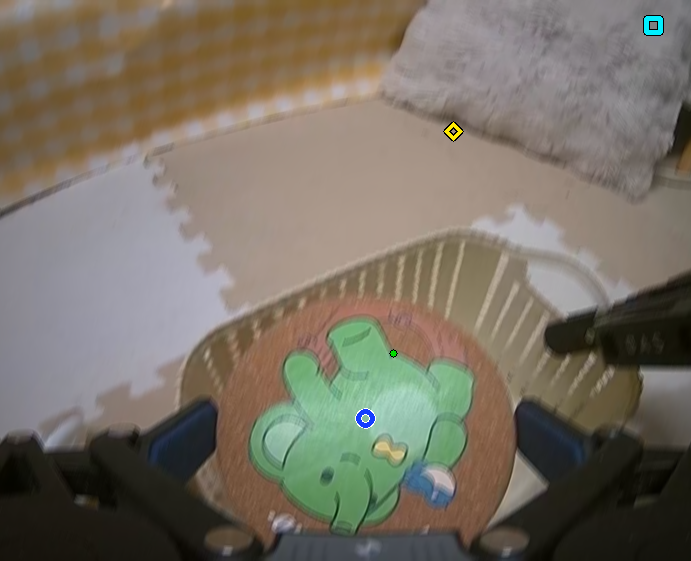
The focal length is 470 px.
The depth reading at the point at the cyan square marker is 363 mm.
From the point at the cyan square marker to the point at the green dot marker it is 482 mm.
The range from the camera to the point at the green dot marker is 147 mm.
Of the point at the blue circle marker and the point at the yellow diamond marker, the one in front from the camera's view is the point at the blue circle marker.
